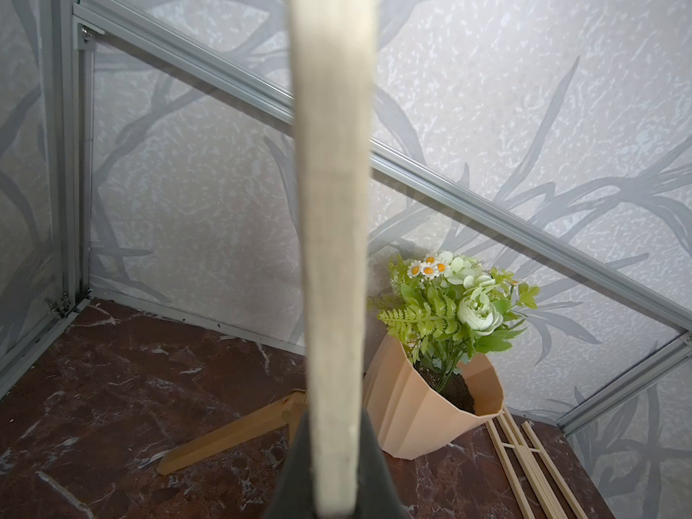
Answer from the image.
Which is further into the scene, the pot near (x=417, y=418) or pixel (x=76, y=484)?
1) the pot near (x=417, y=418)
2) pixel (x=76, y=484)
1) the pot near (x=417, y=418)
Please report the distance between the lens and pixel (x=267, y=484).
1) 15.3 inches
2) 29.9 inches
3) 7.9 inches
1) 15.3 inches
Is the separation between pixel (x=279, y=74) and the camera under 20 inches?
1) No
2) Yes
2) Yes
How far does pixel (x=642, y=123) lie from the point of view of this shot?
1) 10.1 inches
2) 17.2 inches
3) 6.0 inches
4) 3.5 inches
2) 17.2 inches
